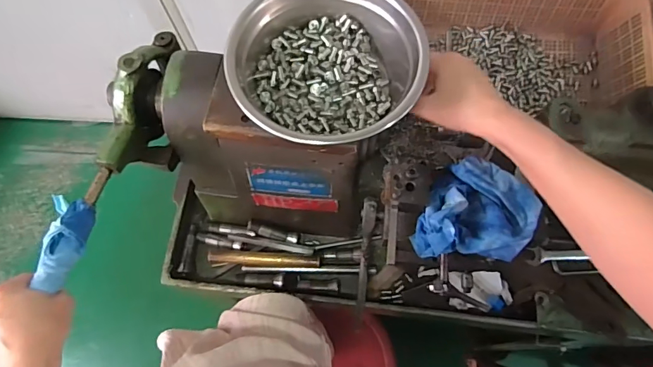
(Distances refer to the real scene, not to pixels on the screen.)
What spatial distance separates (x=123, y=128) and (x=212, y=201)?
201 mm

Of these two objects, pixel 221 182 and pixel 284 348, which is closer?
pixel 284 348

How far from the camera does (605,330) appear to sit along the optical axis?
0.558 metres

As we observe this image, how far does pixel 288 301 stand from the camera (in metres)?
0.521

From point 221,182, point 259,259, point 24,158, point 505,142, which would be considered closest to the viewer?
point 505,142

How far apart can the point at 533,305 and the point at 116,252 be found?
52.20 inches

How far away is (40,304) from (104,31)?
1.354 metres

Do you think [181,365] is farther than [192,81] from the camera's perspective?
No

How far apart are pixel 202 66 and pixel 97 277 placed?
1.219 metres

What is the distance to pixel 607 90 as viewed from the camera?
69.1 cm

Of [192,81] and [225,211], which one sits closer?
[192,81]

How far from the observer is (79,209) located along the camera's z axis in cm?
43.1

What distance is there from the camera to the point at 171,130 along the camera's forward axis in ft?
1.514

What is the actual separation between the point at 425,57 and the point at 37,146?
1636 mm

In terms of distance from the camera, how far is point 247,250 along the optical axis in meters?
0.656

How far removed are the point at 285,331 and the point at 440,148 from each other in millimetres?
282

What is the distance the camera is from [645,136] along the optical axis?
0.439 meters

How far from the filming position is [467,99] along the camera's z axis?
15.32 inches

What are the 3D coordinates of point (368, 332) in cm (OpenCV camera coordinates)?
(8.7, 30.8, 89.7)

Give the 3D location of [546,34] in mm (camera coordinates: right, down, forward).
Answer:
(372, -252, 736)

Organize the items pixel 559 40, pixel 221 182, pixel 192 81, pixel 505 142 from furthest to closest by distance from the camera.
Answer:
pixel 559 40, pixel 221 182, pixel 192 81, pixel 505 142

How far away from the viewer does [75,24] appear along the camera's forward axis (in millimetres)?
1447

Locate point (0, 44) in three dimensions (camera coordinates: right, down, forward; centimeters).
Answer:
(-104.6, -44.6, 139.6)
